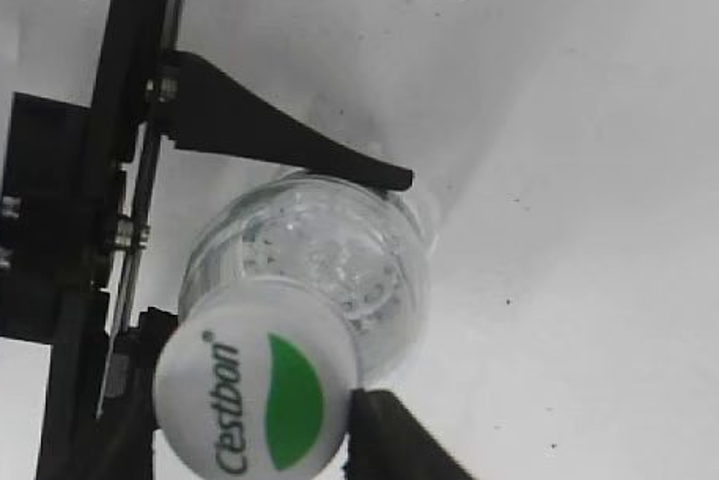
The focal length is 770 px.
Measure the sideways offset of the bottle shoulder near (x=342, y=263) from the jaws. In cm, please.
Right by 2.2 centimeters.

fingers -> the white cap near (x=255, y=394): lateral, vertical, depth? In cm, please.
Right by 0.1 centimeters; up by 1.3 centimeters; back by 0.3 centimeters.

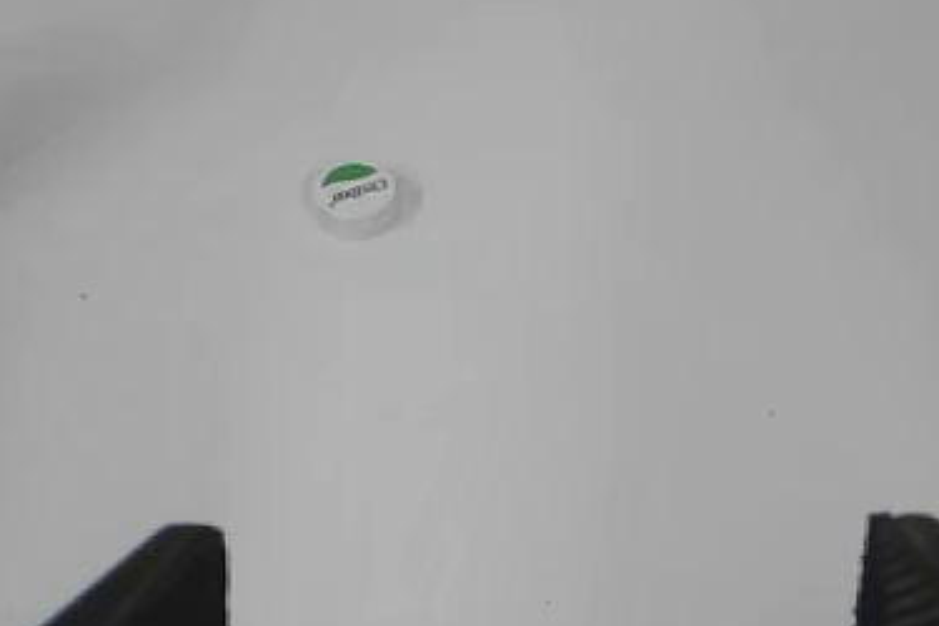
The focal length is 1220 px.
Measure the sideways offset of the cap near (x=356, y=196) from the jaws. In cm, please.
Left by 6.6 centimeters.

